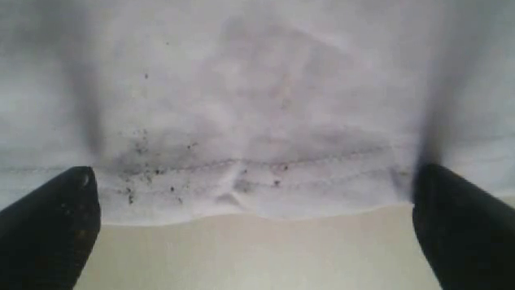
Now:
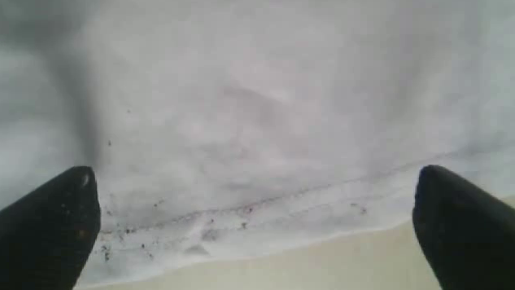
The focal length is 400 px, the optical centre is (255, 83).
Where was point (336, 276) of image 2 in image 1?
hidden
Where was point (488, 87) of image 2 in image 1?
out of view
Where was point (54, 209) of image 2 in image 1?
on the gripper
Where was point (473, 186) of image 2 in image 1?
on the gripper
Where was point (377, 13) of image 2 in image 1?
out of view
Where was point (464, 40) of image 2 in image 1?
out of view
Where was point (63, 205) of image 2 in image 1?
on the gripper
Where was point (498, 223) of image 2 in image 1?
on the gripper
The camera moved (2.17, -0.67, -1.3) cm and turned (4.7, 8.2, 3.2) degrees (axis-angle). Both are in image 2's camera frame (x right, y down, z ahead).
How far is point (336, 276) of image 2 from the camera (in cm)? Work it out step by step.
Same point in image 1: hidden, so can't triangulate
Depth by eye ~ 15.2 cm
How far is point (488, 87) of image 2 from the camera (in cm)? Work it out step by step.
Same point in image 1: out of view, so can't triangulate
Depth by eye ~ 14.0 cm
